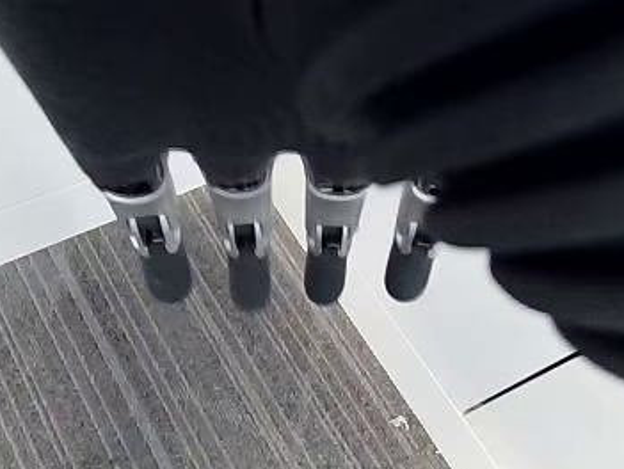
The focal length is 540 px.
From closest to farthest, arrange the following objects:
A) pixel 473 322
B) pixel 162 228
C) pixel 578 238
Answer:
pixel 578 238, pixel 162 228, pixel 473 322

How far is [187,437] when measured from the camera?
57.4 centimetres

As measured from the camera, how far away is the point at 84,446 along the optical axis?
1.820 feet

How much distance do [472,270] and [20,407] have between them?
478mm

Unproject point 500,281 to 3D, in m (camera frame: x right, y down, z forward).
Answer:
(0.029, 0.007, 0.084)

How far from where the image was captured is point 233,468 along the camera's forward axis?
0.57 meters

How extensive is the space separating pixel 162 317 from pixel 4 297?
17.5 cm

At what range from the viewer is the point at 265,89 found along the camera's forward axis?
2.84 inches

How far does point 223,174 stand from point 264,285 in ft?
0.19

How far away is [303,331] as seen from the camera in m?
0.64

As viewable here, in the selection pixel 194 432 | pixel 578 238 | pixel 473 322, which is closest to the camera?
pixel 578 238

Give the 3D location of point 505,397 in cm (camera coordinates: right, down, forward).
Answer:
(16.8, 14.1, 46.3)

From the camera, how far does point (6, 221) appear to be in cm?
59.0

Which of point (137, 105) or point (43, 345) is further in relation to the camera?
point (43, 345)

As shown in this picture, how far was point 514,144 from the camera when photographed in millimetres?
62

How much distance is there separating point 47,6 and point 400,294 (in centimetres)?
11.0

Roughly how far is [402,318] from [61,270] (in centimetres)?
39.6

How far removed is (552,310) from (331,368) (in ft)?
1.88

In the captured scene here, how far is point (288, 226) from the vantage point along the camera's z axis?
0.70 metres

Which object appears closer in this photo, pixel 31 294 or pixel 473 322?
pixel 473 322

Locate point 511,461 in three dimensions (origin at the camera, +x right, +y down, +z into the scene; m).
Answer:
(0.189, 0.215, 0.503)

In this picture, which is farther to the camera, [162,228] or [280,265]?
[280,265]

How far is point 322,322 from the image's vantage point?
650 mm
